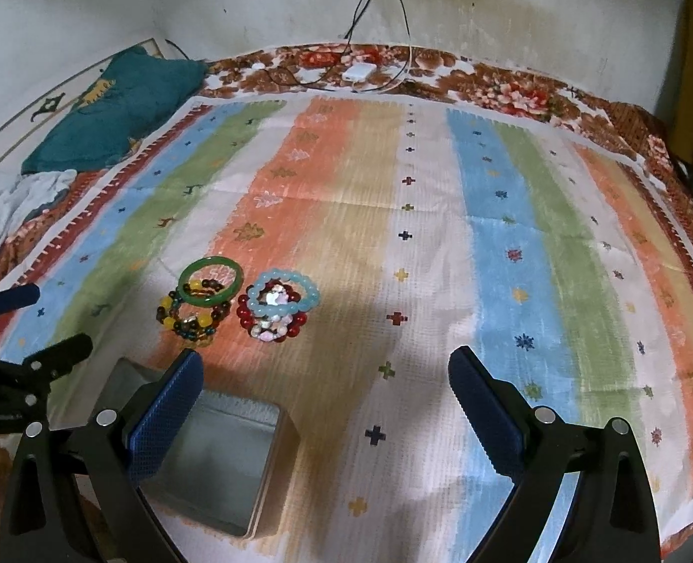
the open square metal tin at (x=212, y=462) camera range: 14.8 cm
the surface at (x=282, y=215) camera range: 38.8 cm
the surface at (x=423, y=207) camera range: 39.0 cm
